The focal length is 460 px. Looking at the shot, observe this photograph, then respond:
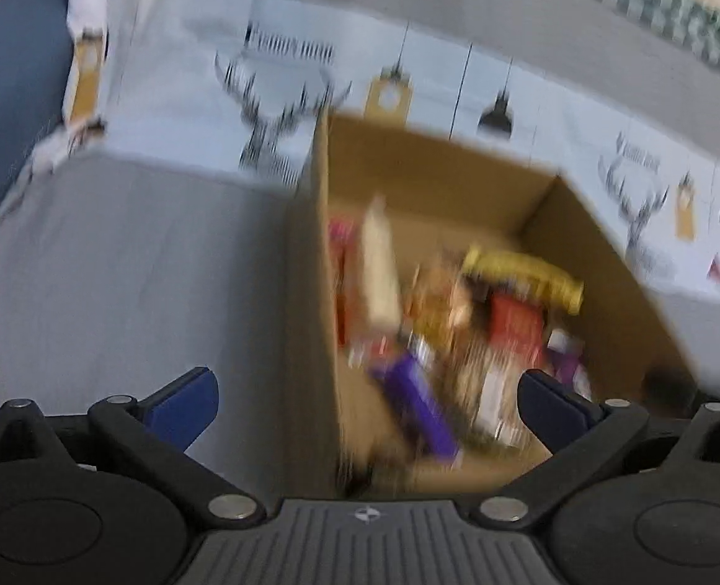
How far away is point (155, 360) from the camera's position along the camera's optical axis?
31.1 centimetres

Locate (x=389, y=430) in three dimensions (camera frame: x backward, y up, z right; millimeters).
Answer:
(-321, -100, 21)

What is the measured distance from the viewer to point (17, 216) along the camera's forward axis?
1.135ft

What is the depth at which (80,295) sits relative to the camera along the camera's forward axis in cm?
32.3

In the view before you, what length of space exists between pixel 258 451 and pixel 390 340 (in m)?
0.136

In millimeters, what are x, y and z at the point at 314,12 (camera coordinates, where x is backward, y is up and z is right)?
(-534, 374, -64)

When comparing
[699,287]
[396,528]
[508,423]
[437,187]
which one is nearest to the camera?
[396,528]

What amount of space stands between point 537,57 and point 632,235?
0.348m

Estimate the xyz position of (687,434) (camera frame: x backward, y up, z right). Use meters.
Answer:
(-0.072, -0.030, 0.065)

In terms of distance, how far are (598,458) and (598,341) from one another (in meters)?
0.396

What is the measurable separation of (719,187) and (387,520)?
112.2cm

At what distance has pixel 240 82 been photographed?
560 mm

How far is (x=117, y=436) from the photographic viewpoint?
0.255 ft

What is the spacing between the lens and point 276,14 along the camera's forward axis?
1.728 feet

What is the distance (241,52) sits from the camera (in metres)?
0.545

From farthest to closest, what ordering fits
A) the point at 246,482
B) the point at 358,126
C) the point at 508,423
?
the point at 358,126 > the point at 508,423 > the point at 246,482

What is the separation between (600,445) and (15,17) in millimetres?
600

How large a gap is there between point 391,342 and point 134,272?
0.735ft

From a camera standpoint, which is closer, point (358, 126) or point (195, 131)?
point (358, 126)

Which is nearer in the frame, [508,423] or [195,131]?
[508,423]

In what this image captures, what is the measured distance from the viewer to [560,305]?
17.32 inches

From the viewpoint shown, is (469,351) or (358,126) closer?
(469,351)

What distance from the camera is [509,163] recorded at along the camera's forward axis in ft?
1.592
